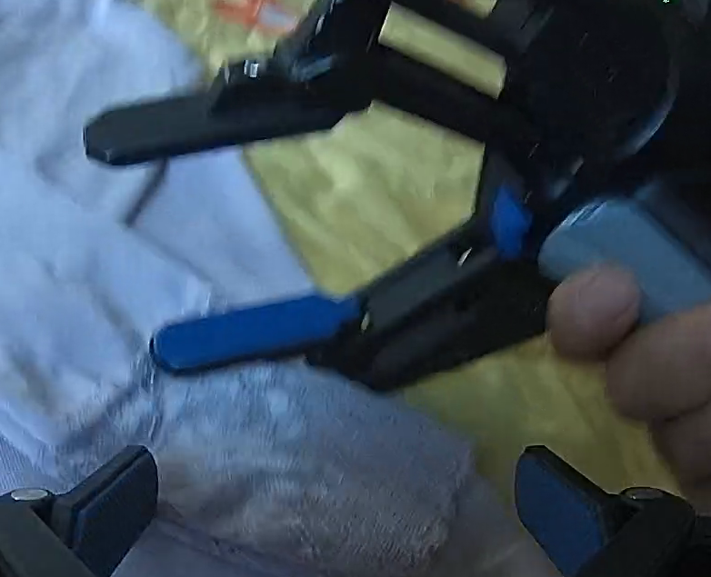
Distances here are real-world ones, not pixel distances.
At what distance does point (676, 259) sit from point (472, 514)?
0.092m

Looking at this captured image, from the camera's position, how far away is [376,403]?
0.197 metres

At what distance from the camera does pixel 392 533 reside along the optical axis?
0.167 m

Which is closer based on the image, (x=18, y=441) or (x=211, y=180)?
(x=18, y=441)

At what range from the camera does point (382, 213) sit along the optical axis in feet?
1.000

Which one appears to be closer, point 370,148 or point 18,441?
point 18,441

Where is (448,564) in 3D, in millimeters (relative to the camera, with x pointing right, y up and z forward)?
(25, -74, 171)

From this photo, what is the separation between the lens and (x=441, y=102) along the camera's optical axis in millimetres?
143

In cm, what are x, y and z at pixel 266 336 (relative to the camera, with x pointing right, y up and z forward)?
(-2.4, -1.3, 18.4)

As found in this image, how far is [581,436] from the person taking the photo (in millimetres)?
237

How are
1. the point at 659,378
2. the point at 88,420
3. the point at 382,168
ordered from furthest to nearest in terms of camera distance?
the point at 382,168
the point at 88,420
the point at 659,378

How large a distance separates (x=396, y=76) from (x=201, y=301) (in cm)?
10.9

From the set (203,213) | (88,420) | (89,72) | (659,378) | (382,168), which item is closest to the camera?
(659,378)

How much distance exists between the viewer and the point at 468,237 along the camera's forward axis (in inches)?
7.30

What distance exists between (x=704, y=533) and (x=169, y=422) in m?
0.132

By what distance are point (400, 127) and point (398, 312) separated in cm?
23.1

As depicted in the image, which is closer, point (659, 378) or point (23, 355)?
point (659, 378)

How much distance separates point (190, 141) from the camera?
0.128m

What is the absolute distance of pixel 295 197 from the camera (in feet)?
0.940

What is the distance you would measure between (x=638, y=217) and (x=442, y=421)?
98 mm

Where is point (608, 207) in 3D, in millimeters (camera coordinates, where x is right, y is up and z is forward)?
(61, 20, 156)

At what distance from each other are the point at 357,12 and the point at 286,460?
0.113m

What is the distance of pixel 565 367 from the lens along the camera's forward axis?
0.267m
